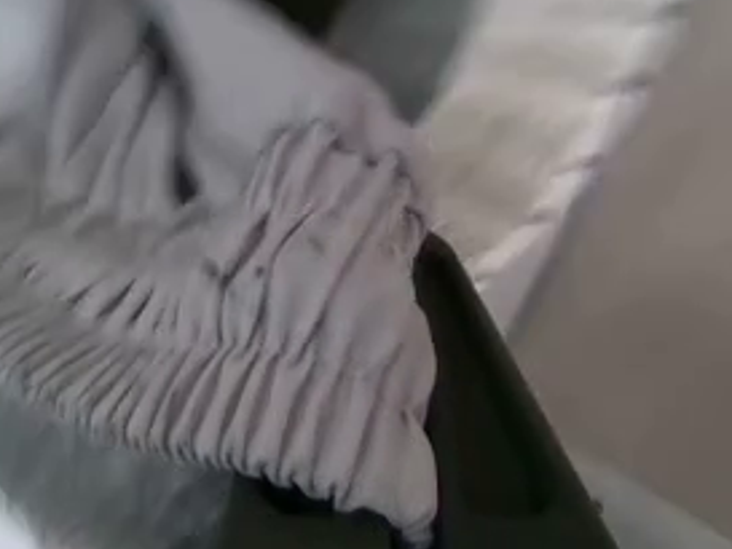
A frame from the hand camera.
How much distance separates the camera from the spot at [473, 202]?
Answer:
468 millimeters
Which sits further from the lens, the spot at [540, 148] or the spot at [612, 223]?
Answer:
the spot at [612, 223]
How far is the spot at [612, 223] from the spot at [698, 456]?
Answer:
288 millimeters
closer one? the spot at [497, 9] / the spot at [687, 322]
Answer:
the spot at [497, 9]
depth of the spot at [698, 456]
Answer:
916 millimeters
